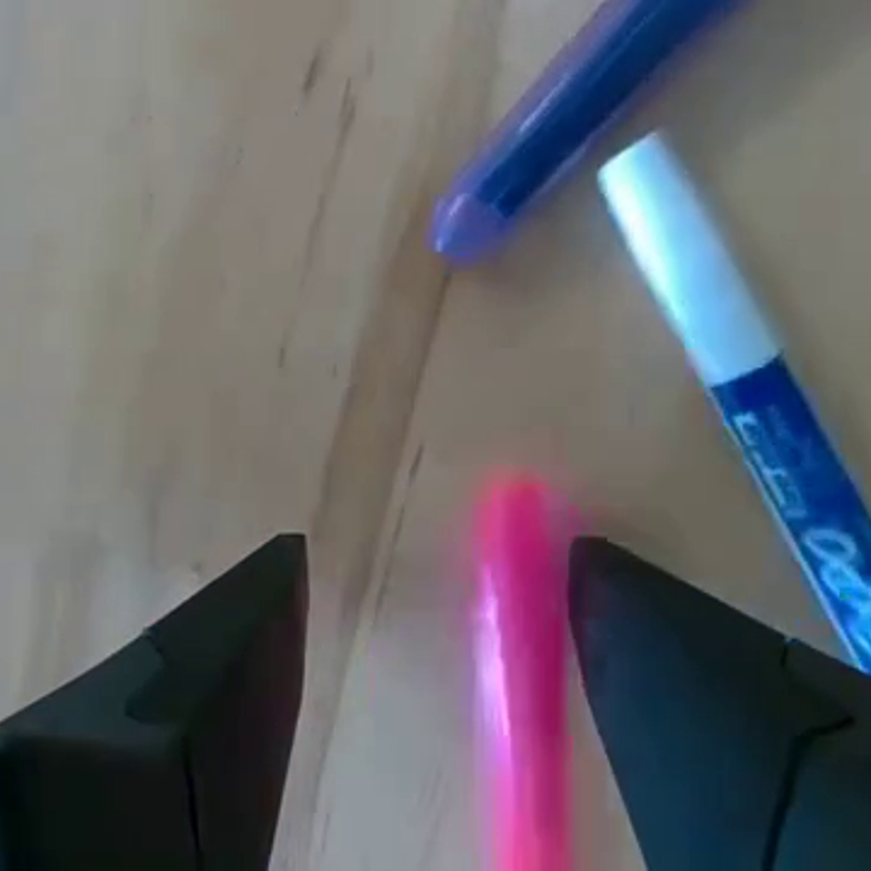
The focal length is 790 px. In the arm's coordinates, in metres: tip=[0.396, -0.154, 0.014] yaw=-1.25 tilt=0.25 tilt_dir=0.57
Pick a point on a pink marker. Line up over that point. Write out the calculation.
Pink marker: pixel (521, 666)
Where the gripper would land: (452, 573)
Error right in the image ≈ 0.011 m
Error up in the image ≈ -0.014 m
Image right, in the arm's axes = (cos(yaw), sin(yaw)) = (cos(-1.25), sin(-1.25)) = (0.315, -0.949)
Image up, in the arm's axes = (-sin(yaw), cos(yaw)) = (0.949, 0.315)
Move = error right · image right + error up · image up = 0.011 · (0.315, -0.949) + (-0.014) · (0.949, 0.315) = (-0.010, -0.015) m
Target = tip + move = (0.396, -0.154) + (-0.010, -0.015) = (0.386, -0.169) m
Distance to move = √((-0.010)² + (-0.015)²) = 0.018 m
Lined up to begin with (within 0.02 m)? 0.018 < 0.02, so yes
